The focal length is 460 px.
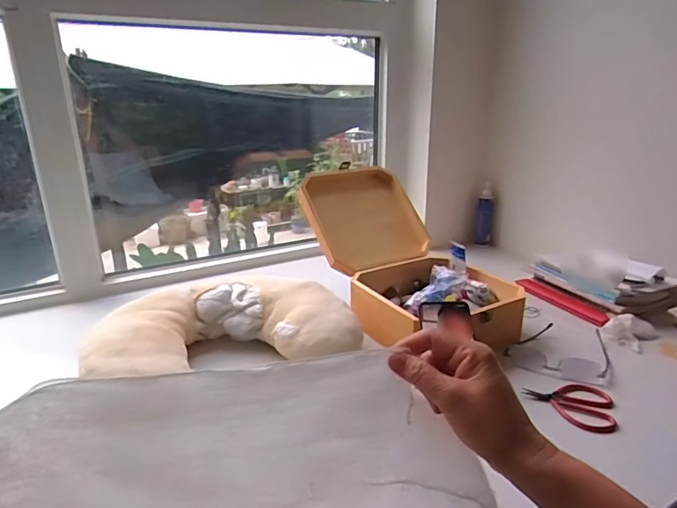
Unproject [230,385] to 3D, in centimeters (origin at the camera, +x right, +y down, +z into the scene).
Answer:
(-8.2, 10.0, 35.2)

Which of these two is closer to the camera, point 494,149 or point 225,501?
point 225,501

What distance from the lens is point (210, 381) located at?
34.8 cm

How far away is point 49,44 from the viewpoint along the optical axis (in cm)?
82.6

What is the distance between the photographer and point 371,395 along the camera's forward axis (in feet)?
1.241

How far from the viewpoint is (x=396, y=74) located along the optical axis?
4.081ft

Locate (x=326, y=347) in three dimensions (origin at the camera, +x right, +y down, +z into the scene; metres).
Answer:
(-0.017, 0.139, 0.689)

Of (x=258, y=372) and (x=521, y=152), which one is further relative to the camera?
(x=521, y=152)

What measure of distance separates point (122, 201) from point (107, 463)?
154.9 cm

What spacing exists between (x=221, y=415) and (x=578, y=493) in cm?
25.5

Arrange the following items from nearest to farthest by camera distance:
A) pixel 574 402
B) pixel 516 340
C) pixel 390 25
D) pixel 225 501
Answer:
pixel 225 501 < pixel 574 402 < pixel 516 340 < pixel 390 25

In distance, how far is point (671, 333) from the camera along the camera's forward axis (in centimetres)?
83.7

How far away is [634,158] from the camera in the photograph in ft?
3.379

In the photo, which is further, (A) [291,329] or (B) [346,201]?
(B) [346,201]

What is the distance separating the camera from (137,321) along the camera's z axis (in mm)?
691

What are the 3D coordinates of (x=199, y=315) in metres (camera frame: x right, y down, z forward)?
(-0.233, 0.103, 0.779)

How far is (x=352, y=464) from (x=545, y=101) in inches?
42.17

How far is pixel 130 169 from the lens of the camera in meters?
1.687

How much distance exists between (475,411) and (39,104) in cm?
91.2

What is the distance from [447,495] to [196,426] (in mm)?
212

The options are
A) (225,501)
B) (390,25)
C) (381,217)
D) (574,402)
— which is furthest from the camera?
(390,25)

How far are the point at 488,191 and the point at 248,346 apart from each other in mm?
807

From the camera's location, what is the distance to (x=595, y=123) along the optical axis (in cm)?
108.0
